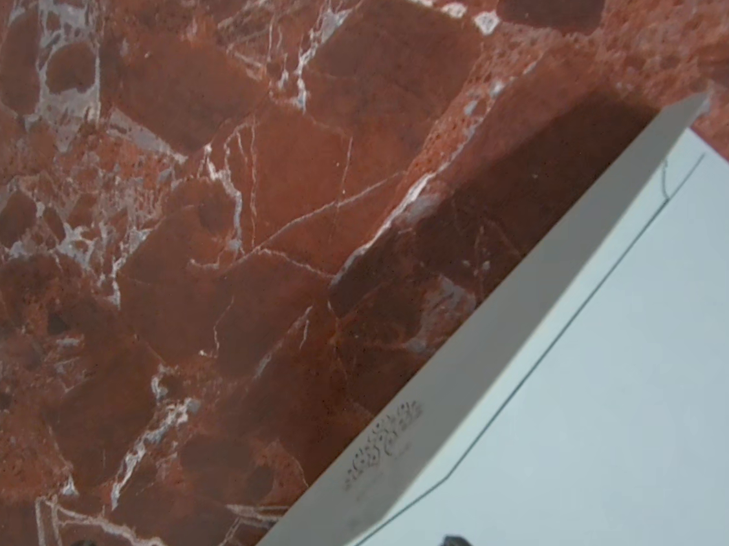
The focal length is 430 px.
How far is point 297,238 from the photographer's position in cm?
14.1

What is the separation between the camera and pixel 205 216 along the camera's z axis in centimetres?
14.1

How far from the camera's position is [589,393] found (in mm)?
143

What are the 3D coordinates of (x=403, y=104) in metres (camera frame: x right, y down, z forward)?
(0.010, -0.047, 0.140)

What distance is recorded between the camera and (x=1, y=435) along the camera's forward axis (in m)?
0.14

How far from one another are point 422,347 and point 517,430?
36mm

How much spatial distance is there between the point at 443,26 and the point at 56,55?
12.7 cm

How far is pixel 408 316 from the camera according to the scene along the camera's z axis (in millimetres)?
142

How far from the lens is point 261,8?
5.47 inches

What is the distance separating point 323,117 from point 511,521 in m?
0.13

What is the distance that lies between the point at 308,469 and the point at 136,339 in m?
0.07

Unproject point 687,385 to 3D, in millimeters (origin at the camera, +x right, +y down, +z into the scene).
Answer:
(88, 31, 143)

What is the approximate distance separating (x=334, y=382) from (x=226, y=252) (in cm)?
5.4

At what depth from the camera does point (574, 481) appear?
0.472 ft

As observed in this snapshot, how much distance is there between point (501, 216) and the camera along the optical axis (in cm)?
14.2

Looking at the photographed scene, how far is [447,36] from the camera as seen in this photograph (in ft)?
0.46

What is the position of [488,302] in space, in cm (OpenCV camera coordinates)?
(3.5, 0.9, 13.9)
